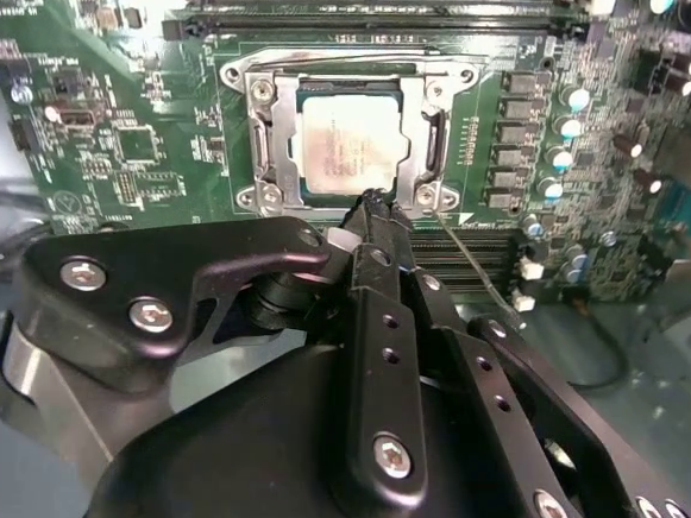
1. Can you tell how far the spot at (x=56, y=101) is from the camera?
19.0 centimetres
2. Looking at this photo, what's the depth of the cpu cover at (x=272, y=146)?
19.9 centimetres
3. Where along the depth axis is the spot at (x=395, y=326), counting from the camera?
9.3 centimetres
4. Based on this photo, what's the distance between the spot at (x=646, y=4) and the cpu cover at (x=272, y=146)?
15.3 centimetres
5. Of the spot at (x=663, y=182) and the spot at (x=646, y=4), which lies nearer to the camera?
the spot at (x=646, y=4)
